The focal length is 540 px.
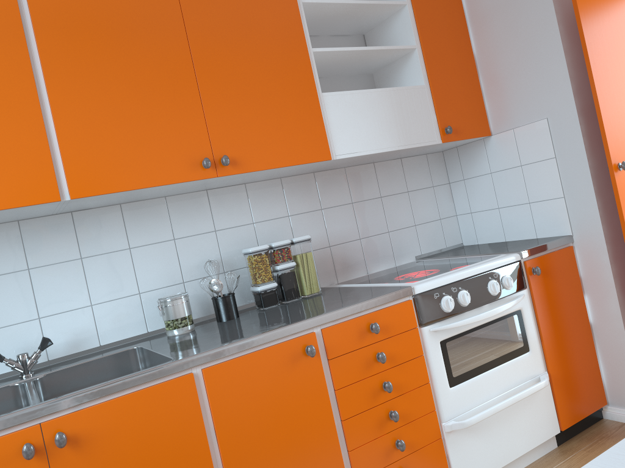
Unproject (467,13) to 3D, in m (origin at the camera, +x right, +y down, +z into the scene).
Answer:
(0.87, -1.09, 2.75)

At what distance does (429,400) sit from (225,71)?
1.45 m

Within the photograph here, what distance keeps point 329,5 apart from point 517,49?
0.92 m

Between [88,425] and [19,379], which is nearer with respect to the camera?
[88,425]

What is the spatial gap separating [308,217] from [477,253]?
820 millimetres

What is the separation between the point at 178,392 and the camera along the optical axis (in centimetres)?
155

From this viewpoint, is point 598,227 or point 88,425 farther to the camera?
point 598,227

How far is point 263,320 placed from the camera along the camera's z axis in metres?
1.94

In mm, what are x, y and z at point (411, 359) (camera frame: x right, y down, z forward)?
(419, 477, 1964)

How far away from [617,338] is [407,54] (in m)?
1.62

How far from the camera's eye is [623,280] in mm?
2390

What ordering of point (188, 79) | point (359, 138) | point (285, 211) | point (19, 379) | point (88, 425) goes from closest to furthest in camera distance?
1. point (88, 425)
2. point (19, 379)
3. point (188, 79)
4. point (359, 138)
5. point (285, 211)

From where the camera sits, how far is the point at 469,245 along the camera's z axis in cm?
302

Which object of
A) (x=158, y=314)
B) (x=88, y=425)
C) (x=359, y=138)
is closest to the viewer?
(x=88, y=425)

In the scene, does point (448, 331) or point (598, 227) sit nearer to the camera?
point (448, 331)

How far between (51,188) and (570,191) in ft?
7.06

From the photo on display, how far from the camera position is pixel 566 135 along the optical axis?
2.42 m

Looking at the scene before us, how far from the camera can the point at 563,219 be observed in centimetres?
250

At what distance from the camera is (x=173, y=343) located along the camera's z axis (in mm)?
1880

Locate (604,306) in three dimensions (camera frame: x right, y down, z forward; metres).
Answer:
(1.38, 0.35, 2.41)

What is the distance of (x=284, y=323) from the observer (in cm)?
179

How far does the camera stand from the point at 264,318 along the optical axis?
6.54 ft

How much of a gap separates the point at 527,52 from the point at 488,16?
29cm
